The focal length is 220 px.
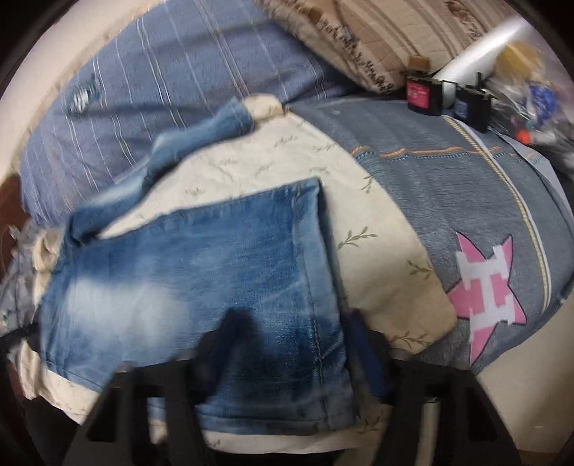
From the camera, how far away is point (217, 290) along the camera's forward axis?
0.454 feet

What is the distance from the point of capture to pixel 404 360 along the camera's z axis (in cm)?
6.7

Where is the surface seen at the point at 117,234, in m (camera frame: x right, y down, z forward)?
(-0.235, -0.024, 0.232)

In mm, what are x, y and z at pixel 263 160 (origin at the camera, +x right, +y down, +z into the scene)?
(-28, -94, 210)

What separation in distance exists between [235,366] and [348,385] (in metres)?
0.063

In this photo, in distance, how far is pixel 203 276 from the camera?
0.146 m

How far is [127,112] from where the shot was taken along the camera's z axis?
329mm

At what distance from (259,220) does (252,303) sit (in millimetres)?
58

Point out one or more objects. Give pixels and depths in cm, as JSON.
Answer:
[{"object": "leg hem", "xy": [309, 258], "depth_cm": 13.0}]

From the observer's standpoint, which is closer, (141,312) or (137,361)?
(137,361)

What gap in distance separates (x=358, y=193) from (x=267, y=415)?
157mm

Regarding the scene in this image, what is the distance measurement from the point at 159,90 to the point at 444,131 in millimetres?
538

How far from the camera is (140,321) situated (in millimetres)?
141

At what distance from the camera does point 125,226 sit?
0.240m

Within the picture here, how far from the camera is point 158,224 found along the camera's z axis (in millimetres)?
190

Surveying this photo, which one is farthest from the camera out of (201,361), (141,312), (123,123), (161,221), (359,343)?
(123,123)

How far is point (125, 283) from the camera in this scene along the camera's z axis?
0.168m

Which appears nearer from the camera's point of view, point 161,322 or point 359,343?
point 359,343
